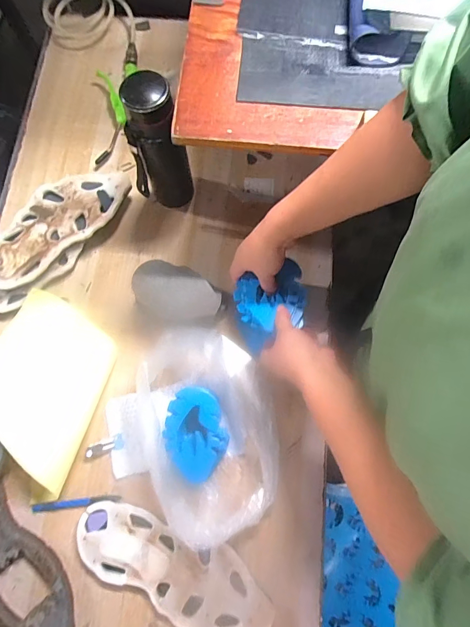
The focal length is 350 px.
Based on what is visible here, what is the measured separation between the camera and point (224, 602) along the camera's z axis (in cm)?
48.6

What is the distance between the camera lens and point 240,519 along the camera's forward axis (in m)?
0.475

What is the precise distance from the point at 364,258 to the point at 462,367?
516 mm

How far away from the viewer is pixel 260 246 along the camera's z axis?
1.389 ft

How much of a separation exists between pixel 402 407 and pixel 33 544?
54.7 centimetres

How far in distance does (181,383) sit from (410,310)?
0.405 metres

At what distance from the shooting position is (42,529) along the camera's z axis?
525mm

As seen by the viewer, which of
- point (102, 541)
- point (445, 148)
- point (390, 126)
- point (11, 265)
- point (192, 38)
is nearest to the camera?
point (445, 148)

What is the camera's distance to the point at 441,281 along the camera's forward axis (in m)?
0.208

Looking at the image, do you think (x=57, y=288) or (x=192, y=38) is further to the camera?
(x=57, y=288)

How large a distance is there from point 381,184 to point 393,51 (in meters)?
0.189

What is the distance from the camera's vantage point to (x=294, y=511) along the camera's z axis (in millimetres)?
536

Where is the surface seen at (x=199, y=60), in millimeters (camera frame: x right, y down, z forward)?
(-41, -292, 407)

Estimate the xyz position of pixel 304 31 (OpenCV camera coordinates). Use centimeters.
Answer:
(8.0, -32.6, 40.8)

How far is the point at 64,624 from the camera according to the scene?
470 mm

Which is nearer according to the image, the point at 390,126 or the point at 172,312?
the point at 390,126

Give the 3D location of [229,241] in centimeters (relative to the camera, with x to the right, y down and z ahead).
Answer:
(-1.0, -12.9, 63.4)

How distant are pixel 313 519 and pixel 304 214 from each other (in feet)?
1.473

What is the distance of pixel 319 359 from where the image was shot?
15.45 inches

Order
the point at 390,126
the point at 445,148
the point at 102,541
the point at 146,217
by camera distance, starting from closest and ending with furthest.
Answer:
the point at 445,148
the point at 390,126
the point at 102,541
the point at 146,217

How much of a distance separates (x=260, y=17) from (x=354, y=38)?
0.115 metres

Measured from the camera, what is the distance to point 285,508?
1.756 feet

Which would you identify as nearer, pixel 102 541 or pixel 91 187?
pixel 102 541
